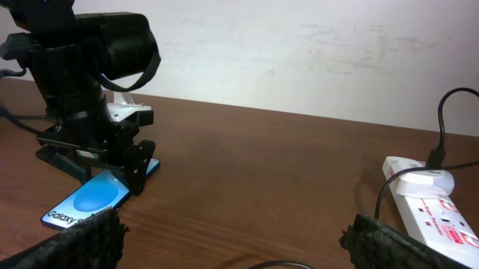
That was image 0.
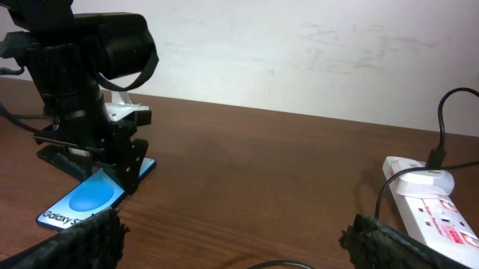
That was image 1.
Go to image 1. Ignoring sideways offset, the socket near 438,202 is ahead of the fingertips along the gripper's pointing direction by 177 mm.
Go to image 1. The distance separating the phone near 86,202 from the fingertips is 306 mm.
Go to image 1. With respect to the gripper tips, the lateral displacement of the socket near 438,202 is 259 mm right.
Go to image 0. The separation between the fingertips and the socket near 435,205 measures 333 mm.
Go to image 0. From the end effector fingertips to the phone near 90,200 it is 307 mm.
